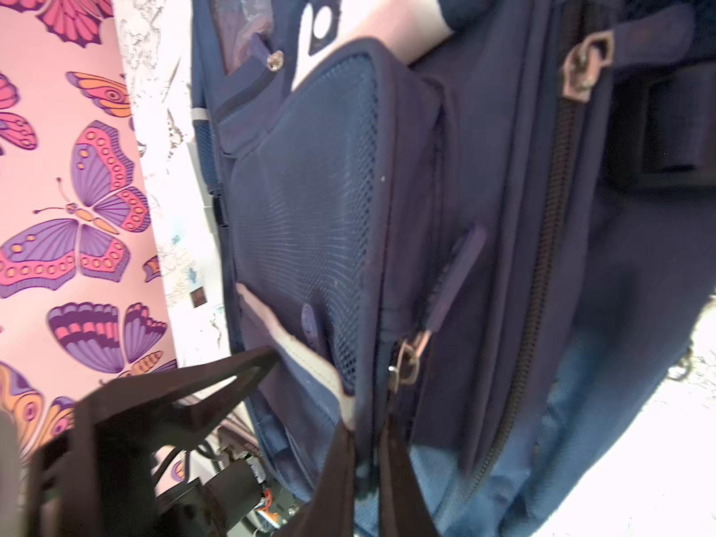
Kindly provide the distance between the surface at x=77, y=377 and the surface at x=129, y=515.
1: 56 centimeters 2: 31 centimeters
1
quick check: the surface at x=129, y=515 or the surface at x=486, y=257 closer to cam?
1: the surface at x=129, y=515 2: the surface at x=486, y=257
2
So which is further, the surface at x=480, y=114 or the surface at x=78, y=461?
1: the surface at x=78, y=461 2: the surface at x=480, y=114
1
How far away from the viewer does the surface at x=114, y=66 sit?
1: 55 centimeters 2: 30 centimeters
1
